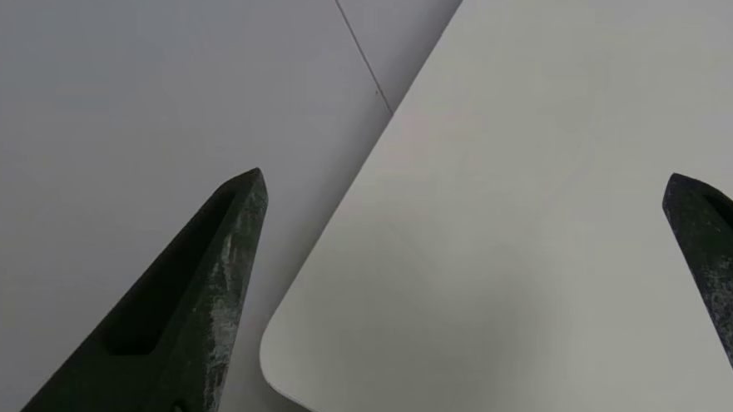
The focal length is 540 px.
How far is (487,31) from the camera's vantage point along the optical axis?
0.37 m

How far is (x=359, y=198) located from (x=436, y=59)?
0.383 feet

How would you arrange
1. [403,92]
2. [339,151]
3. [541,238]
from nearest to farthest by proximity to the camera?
1. [541,238]
2. [339,151]
3. [403,92]

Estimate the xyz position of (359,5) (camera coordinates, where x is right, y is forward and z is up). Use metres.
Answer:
(-0.004, 0.323, 0.120)

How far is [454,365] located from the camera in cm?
25.7

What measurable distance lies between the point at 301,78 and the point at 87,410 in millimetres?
256

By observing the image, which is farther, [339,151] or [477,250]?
[339,151]

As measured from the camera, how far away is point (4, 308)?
0.23m

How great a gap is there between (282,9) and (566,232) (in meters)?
0.19

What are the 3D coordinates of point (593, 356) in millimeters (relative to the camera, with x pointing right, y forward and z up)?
(104, 235, -69)

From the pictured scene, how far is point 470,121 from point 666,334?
0.547 ft

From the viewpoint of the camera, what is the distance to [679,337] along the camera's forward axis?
0.741ft

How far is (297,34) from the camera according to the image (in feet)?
0.97

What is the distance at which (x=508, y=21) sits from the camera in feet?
1.19

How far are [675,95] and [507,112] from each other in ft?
0.32

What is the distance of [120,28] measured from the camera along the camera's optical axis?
23.1cm

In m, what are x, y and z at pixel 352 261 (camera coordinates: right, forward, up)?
(-0.007, 0.309, -0.032)

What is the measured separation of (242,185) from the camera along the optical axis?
0.11 metres

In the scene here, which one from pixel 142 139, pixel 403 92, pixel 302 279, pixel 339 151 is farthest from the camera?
pixel 403 92

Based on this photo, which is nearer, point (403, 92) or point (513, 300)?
point (513, 300)

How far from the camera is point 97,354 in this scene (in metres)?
0.08

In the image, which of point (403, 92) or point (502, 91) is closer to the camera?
point (502, 91)

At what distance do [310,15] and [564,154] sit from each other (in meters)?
0.16
